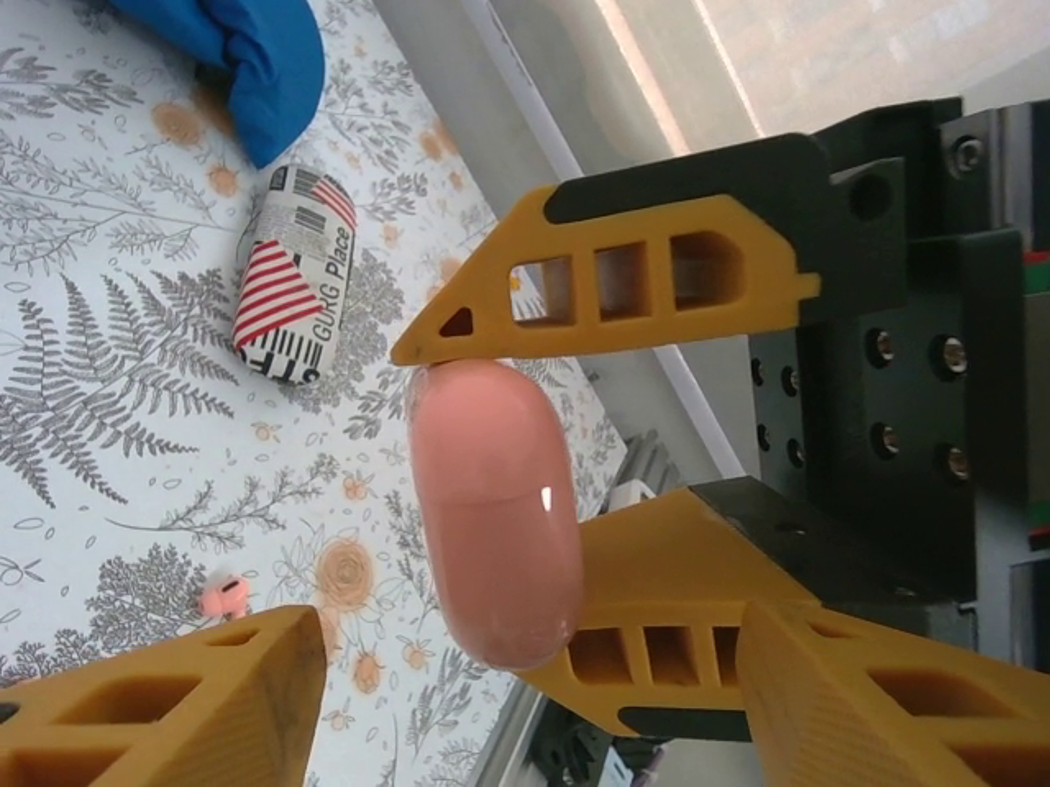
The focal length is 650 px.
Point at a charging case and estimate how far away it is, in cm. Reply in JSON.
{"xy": [493, 507], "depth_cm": 8.0}
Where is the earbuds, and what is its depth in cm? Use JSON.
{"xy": [222, 595], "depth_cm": 29.9}
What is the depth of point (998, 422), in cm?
8.8
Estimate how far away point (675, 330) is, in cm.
9.2
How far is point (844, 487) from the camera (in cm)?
12.4
